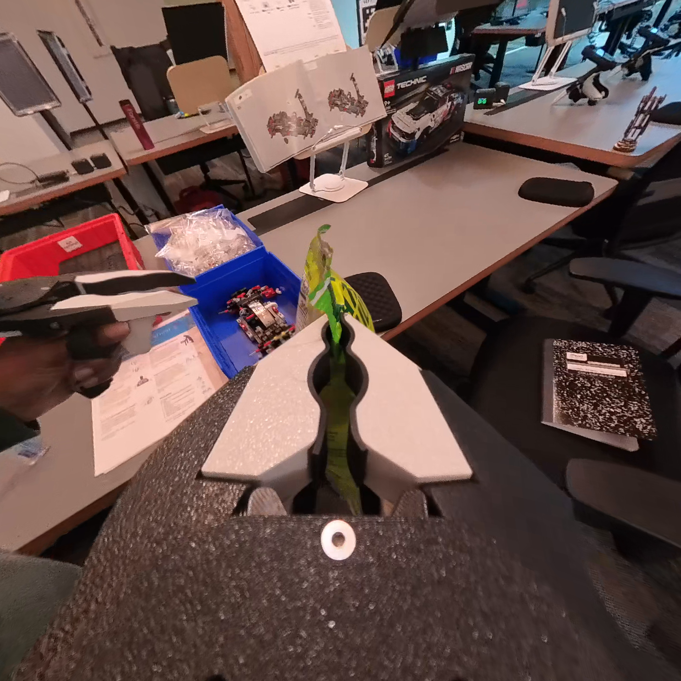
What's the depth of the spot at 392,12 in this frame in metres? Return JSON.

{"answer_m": 1.893}

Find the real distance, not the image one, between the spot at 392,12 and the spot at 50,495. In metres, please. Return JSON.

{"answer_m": 2.921}

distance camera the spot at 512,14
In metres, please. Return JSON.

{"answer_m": 3.095}

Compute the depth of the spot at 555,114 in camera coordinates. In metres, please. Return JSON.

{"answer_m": 1.091}

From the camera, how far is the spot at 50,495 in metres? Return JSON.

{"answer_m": 0.421}

